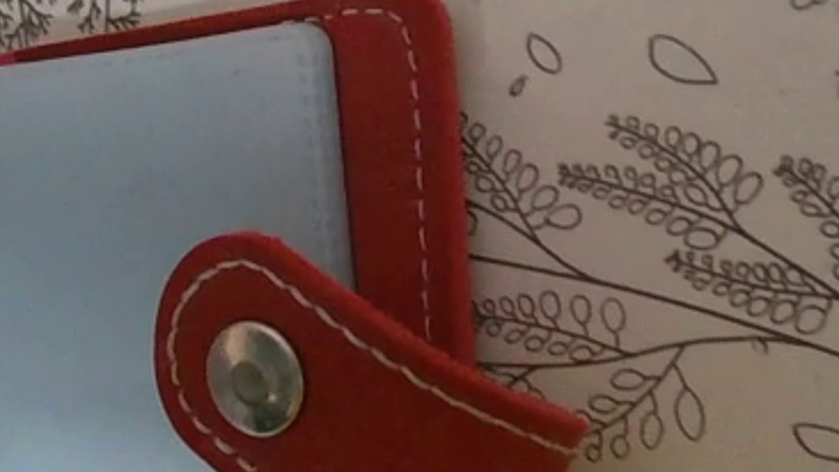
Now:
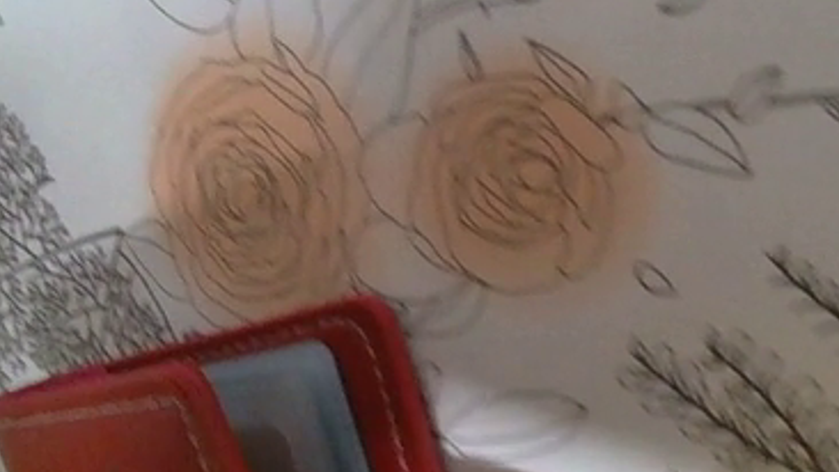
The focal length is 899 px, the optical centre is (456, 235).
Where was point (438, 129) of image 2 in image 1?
out of view
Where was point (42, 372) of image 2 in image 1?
out of view
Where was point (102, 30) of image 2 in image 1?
out of view
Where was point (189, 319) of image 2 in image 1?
out of view
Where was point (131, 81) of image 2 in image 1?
out of view
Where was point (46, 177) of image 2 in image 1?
out of view
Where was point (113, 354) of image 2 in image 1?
out of view
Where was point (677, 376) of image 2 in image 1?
out of view
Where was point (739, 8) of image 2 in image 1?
out of view
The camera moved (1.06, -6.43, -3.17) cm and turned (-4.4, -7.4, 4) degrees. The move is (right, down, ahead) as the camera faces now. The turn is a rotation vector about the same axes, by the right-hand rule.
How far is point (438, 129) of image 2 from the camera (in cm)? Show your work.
Same point in image 1: out of view, so can't triangulate
Estimated depth: about 11.0 cm
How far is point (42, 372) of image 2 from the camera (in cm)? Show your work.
Same point in image 1: out of view, so can't triangulate
Estimated depth: about 16.1 cm
